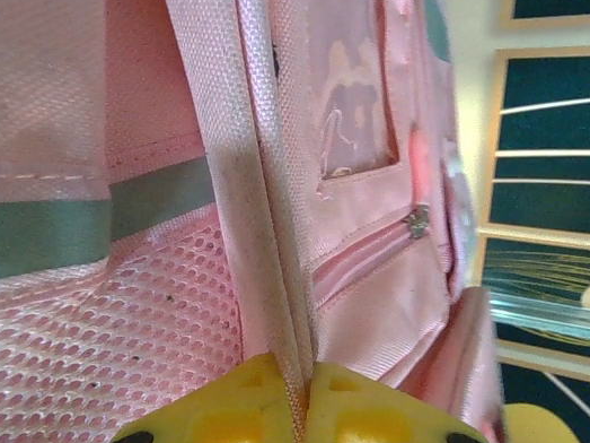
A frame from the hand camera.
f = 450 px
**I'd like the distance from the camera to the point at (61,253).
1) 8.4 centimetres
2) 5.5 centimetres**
1) 8.4 centimetres

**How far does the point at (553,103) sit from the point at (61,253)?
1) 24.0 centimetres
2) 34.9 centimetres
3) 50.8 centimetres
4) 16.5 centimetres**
3) 50.8 centimetres

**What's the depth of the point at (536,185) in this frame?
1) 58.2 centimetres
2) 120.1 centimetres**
1) 58.2 centimetres

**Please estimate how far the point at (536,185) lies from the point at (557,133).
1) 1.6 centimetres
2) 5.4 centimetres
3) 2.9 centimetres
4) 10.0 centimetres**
4) 10.0 centimetres

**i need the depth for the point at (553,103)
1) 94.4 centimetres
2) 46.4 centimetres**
2) 46.4 centimetres

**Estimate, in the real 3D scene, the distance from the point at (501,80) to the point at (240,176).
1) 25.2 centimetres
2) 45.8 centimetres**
2) 45.8 centimetres

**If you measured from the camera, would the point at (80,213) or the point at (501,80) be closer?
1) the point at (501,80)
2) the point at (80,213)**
2) the point at (80,213)

